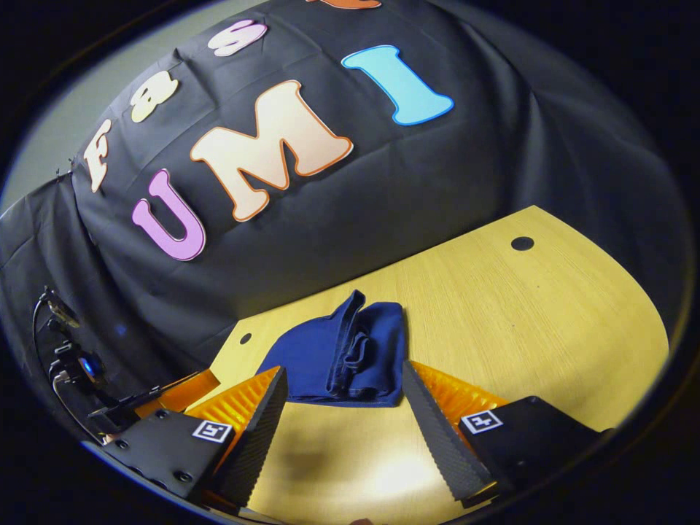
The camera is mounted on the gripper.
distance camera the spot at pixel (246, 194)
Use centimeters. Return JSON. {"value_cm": 56.1}
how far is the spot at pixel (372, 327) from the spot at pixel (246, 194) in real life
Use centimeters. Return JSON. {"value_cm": 49.0}
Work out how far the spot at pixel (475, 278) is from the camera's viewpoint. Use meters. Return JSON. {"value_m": 0.442}
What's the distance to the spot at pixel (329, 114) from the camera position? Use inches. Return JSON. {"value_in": 17.7}
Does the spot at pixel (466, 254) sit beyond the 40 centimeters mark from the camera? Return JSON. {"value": true}
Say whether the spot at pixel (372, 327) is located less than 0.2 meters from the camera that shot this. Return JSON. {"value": false}
